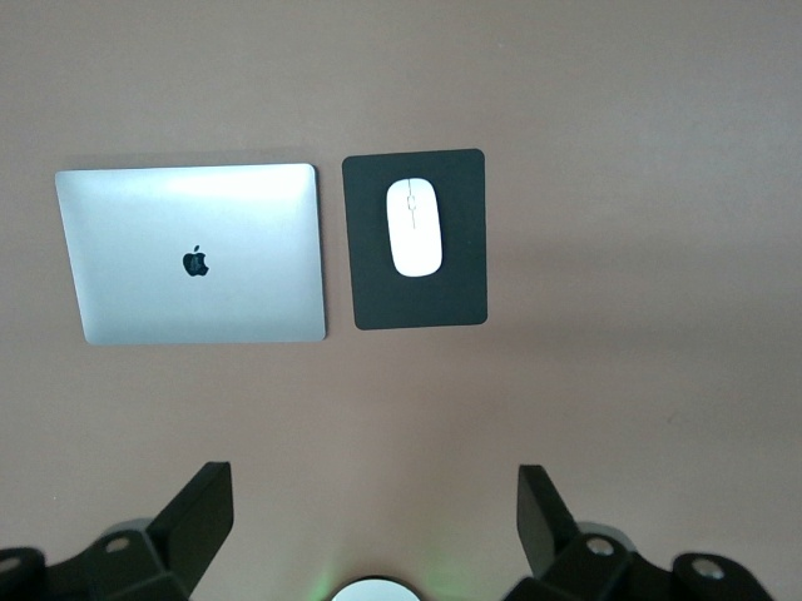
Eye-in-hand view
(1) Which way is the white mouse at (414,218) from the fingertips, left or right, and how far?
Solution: Maybe 0.8 in to the right.
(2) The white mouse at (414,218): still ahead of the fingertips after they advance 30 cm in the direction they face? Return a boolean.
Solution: True
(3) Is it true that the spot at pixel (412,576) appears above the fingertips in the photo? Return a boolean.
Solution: False.
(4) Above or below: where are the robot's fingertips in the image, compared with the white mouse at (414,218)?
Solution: The robot's fingertips appear below the white mouse at (414,218) in the image.
